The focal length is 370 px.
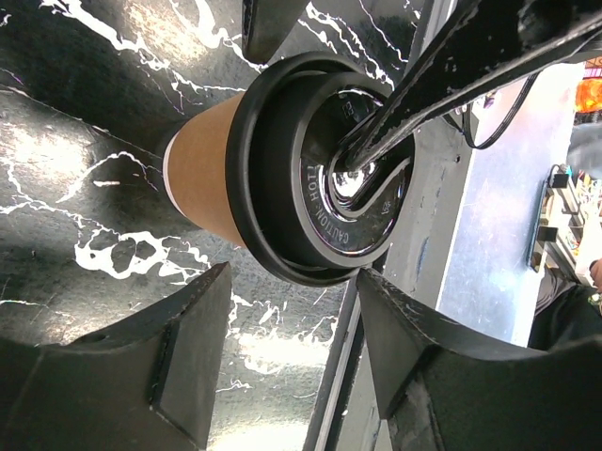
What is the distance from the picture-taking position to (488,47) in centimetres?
7.3

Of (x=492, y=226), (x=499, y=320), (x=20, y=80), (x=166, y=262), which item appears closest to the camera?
(x=20, y=80)

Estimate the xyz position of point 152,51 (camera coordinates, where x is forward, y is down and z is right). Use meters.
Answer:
(0.179, -0.088, -0.074)

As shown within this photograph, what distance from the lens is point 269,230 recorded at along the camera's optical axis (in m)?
0.124

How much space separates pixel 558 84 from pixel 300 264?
0.781m

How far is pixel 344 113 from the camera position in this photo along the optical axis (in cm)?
12.7

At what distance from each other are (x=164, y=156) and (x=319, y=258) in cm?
11.0

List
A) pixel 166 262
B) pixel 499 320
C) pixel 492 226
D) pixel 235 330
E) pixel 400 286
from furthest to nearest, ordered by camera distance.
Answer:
pixel 499 320
pixel 492 226
pixel 400 286
pixel 235 330
pixel 166 262

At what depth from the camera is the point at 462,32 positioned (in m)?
0.075

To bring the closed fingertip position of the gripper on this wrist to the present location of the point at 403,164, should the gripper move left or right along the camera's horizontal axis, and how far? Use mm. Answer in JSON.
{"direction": "right", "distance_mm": 43}

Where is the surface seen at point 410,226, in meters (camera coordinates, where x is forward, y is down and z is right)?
(0.363, -0.002, 0.107)

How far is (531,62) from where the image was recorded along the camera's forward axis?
0.083 meters

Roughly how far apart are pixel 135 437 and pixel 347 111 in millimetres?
110

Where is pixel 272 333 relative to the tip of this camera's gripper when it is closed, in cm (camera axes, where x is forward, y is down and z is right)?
(10.6, 5.3, -1.9)

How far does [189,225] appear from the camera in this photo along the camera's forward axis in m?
0.203

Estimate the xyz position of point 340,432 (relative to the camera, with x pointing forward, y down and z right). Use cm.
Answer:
(32.2, 18.1, 3.4)

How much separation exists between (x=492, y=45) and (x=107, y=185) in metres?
0.165

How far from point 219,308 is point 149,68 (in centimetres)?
12.8

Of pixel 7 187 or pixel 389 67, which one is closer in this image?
pixel 7 187

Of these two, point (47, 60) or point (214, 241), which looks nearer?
point (47, 60)

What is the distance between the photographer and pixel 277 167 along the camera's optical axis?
0.114 m

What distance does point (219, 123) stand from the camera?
134 mm

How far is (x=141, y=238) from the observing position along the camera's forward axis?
0.610 feet

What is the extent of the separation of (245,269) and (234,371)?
67 mm

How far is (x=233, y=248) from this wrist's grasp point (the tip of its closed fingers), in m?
0.086

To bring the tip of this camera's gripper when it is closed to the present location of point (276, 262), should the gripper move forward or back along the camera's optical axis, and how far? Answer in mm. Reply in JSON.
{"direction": "back", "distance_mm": 23}

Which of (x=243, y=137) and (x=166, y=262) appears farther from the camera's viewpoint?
(x=166, y=262)
